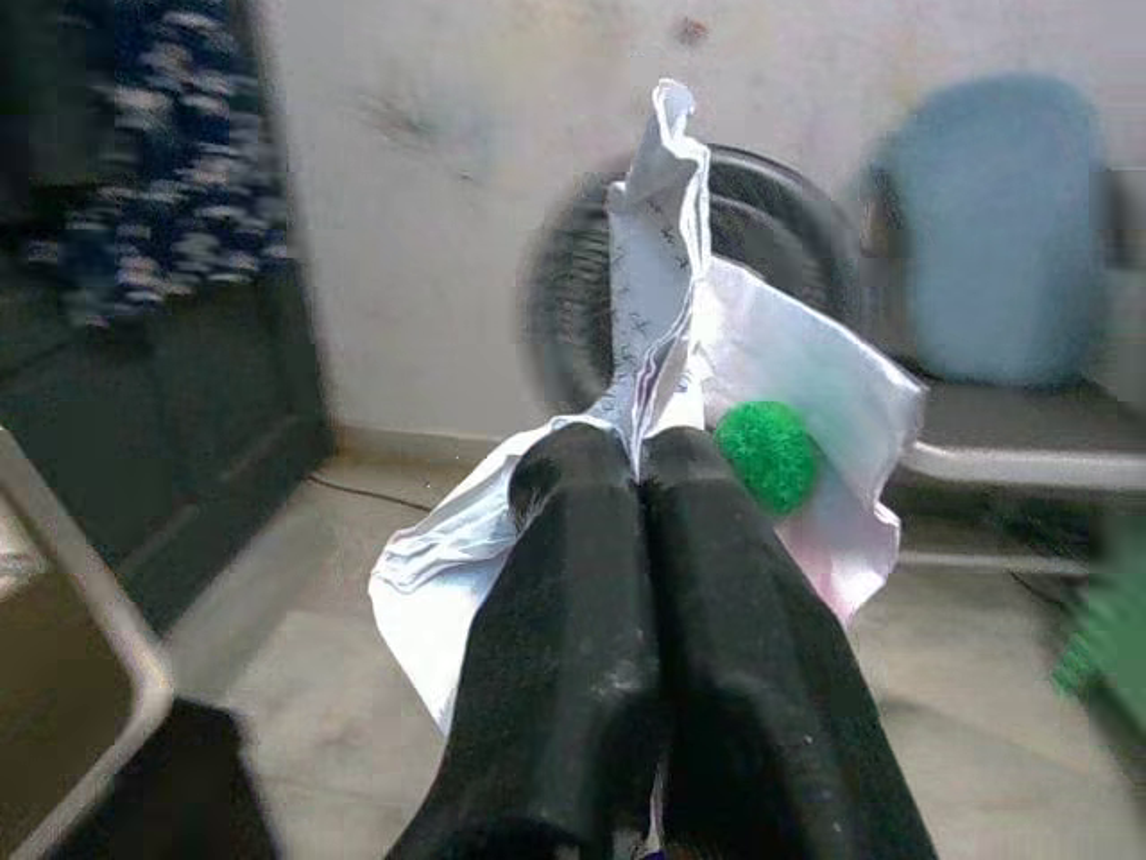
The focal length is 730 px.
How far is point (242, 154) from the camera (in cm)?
108.6
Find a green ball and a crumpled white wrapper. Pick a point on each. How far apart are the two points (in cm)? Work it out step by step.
Green ball: at (769, 452), depth ~ 11.5 cm
Crumpled white wrapper: at (717, 359), depth ~ 12.4 cm
Gap across the image ~ 1.7 cm
Depth gap = 12.4 - 11.5 = 0.9 cm
Straight-line distance = sqrt(gap across the image**2 + depth gap**2) = sqrt(1.7**2 + 0.9**2) = 1.9 cm
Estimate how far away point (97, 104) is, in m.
0.867
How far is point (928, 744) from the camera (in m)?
0.966
